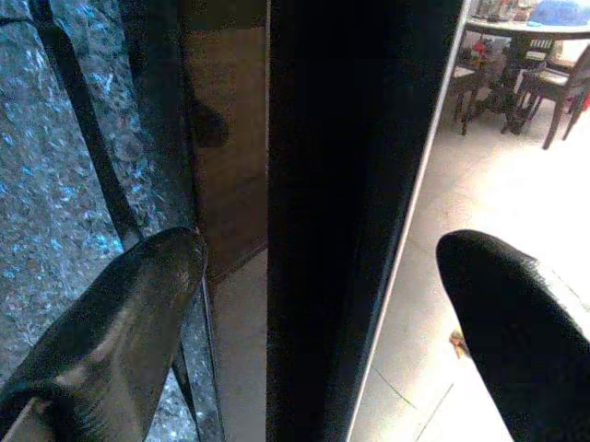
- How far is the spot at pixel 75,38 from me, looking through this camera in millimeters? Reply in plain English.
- The spot at pixel 75,38 lies at roughly 85 mm from the camera.
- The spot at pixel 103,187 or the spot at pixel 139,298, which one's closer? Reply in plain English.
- When the spot at pixel 139,298 and the spot at pixel 103,187 are compared by distance to the camera, the closer is the spot at pixel 139,298.
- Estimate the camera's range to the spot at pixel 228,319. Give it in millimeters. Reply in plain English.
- The z-distance from the camera to the spot at pixel 228,319 is 124 mm.
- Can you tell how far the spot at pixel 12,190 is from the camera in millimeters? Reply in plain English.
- From where the picture was taken, the spot at pixel 12,190 is about 114 mm away.
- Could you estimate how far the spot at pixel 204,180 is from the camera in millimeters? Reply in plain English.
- The distance between the lens and the spot at pixel 204,180 is 95 mm.
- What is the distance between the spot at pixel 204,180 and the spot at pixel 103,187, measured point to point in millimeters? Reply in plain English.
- Measured point to point, the spot at pixel 204,180 and the spot at pixel 103,187 are 32 mm apart.
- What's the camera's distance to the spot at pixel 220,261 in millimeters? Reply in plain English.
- The camera's distance to the spot at pixel 220,261 comes out to 113 mm.
